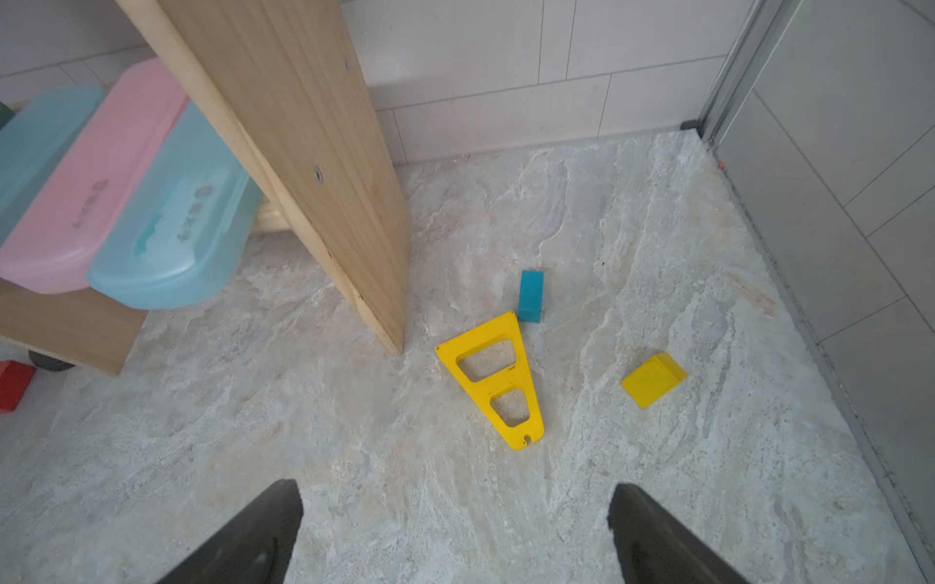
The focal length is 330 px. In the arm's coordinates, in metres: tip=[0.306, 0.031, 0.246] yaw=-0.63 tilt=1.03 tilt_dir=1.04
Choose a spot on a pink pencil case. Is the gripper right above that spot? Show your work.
Pink pencil case: pixel (79, 205)
Spot straight below the gripper: (499, 518)
Gap right in the image ≈ -0.231 m
Gap up in the image ≈ 0.145 m
Image right, in the arm's axes = (cos(yaw), sin(yaw)) = (cos(-0.63), sin(-0.63)) = (0.808, -0.589)
Image up, in the arm's axes = (-sin(yaw), cos(yaw)) = (0.589, 0.808)
Move = gap right × image right + gap up × image up = -0.231 × (0.808, -0.589) + 0.145 × (0.589, 0.808) = (-0.101, 0.253) m
Target = tip + move = (0.306, 0.031) + (-0.101, 0.253) = (0.205, 0.284) m
Distance to move = √((-0.101)² + 0.253²) = 0.272 m
Lined up (within 0.02 m)? 0.272 ≥ 0.02, so no
